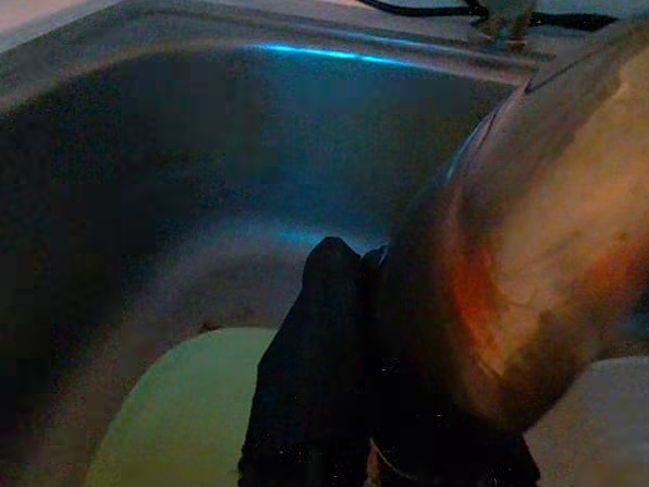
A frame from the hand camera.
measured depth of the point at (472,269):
6.8 centimeters
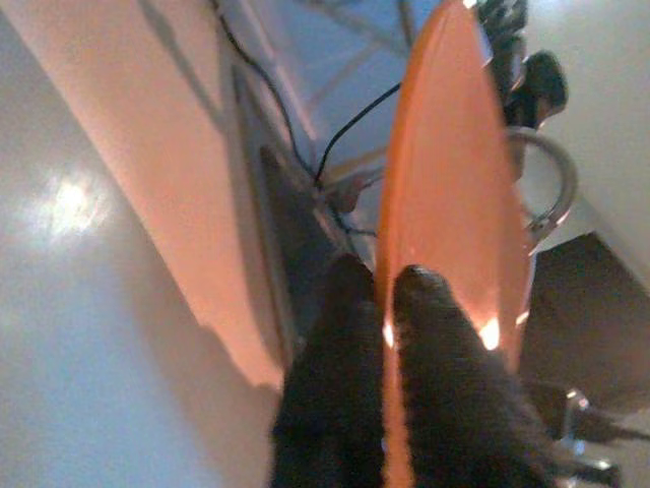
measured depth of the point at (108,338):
11.8 centimeters
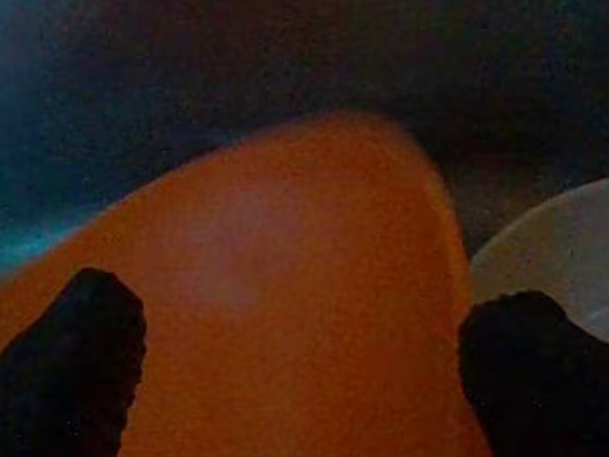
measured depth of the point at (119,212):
25.6 centimeters
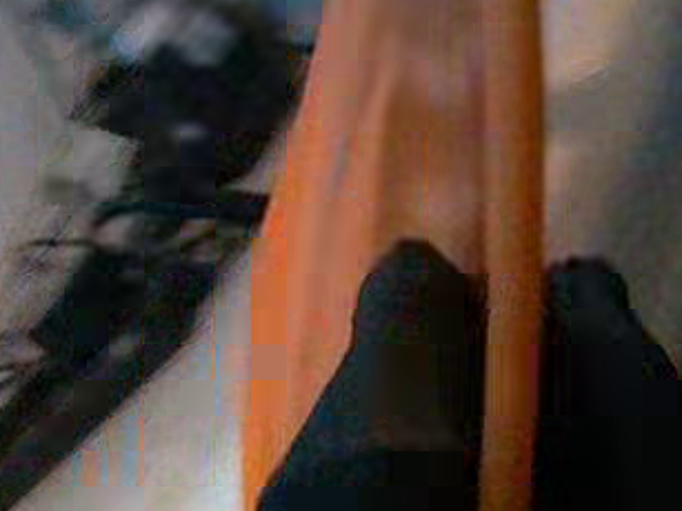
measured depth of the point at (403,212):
13.3 centimeters
